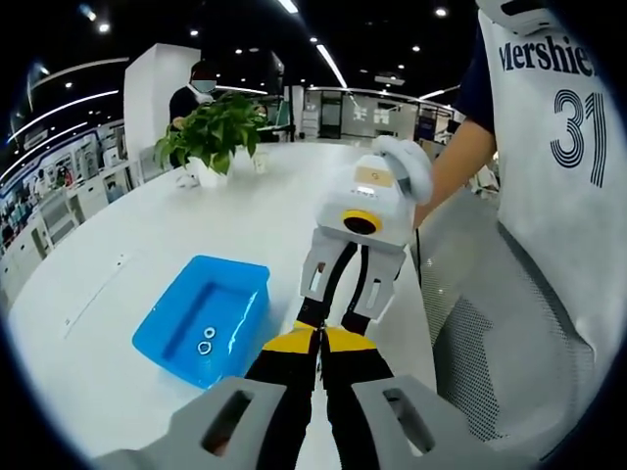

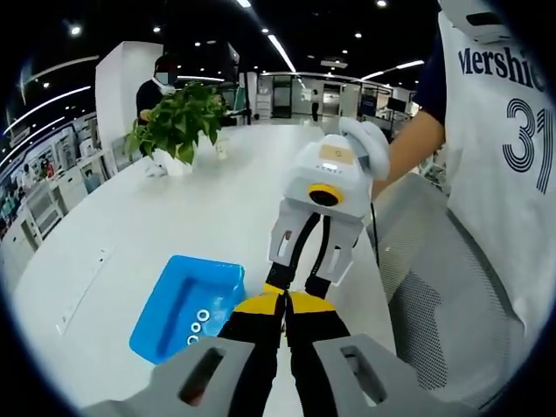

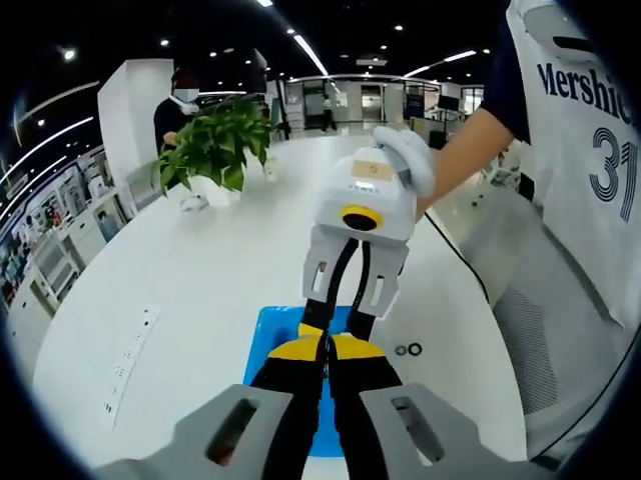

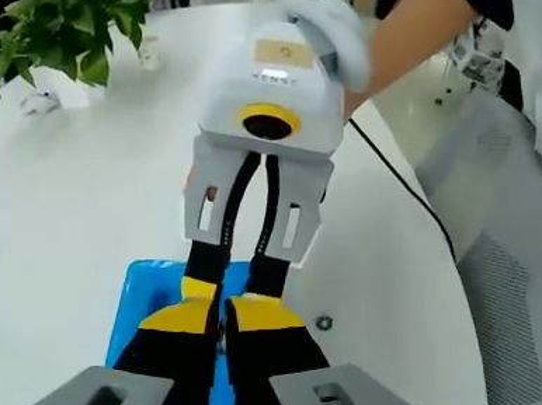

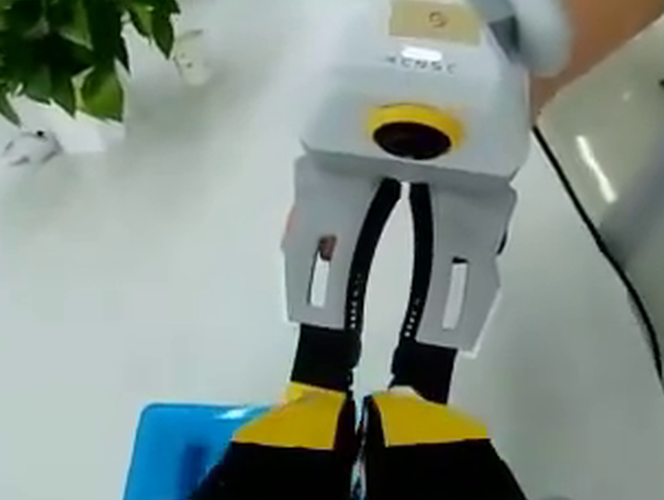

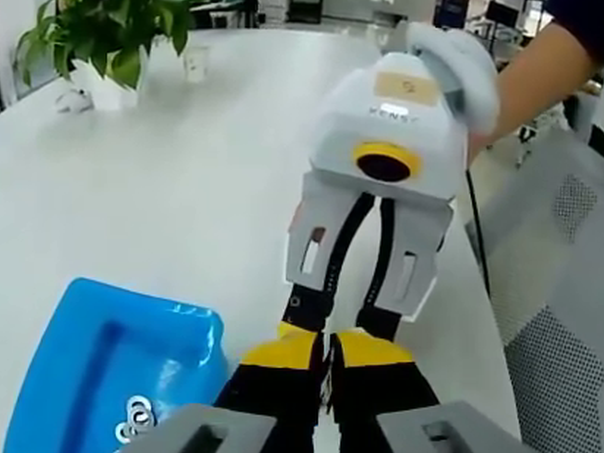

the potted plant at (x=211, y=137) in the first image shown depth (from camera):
514 mm
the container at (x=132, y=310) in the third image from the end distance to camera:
219 mm
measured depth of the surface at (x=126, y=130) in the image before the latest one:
649 mm
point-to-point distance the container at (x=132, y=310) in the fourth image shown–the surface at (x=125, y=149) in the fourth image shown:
300 mm
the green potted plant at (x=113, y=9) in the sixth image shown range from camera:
325 mm
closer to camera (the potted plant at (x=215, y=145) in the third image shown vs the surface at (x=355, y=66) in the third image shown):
the potted plant at (x=215, y=145) in the third image shown
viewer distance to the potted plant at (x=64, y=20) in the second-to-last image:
410 mm
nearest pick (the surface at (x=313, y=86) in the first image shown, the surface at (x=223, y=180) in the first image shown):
the surface at (x=223, y=180) in the first image shown
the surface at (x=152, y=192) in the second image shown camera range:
532 mm
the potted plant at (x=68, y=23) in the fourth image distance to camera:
338 mm
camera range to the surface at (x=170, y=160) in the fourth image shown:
412 mm
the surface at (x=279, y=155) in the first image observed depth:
1163 mm
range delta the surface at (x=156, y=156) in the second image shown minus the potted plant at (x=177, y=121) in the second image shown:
136 mm
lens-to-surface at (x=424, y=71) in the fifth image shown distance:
108 mm
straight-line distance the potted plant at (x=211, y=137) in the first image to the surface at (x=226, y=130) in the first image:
55 mm
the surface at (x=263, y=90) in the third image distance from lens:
1461 mm
